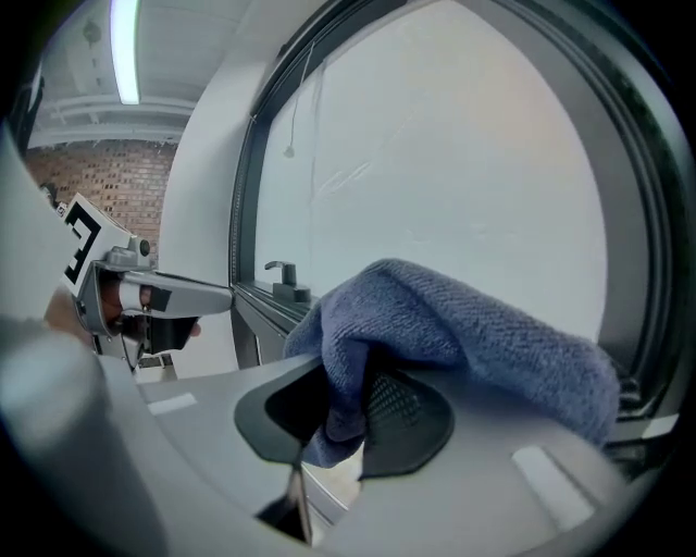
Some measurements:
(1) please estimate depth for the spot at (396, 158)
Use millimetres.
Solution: 175 mm
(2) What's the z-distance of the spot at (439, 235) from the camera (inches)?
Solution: 5.9 in
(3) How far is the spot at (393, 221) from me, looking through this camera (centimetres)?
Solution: 18.5 cm
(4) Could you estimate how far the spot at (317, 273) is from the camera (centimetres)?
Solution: 29.2 cm
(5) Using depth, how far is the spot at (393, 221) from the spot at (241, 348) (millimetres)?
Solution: 716 mm
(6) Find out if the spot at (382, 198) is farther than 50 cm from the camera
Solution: no
